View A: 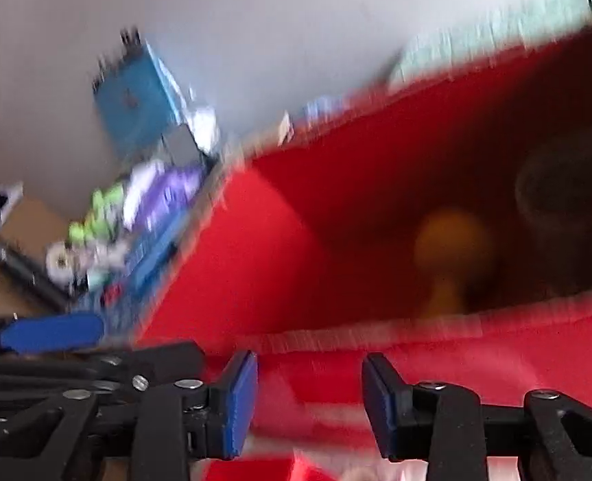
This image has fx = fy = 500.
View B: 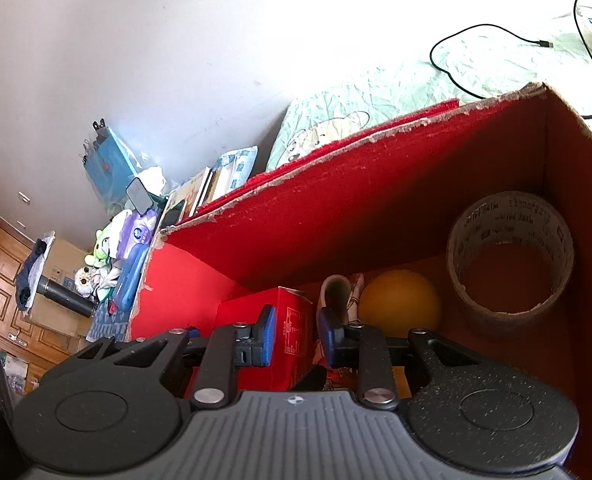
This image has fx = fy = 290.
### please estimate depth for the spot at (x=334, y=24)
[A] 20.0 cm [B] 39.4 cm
B

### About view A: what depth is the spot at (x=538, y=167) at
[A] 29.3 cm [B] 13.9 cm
A

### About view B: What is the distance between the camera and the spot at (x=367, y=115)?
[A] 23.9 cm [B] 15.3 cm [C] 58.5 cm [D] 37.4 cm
D

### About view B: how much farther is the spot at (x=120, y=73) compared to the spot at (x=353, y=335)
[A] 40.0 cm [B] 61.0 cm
A

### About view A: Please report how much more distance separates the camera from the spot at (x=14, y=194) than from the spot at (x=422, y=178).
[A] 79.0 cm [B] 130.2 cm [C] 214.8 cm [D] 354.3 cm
A

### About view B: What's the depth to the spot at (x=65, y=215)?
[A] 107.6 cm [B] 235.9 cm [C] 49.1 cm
A

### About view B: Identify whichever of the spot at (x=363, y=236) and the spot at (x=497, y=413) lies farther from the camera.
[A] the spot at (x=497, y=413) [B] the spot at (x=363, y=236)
B

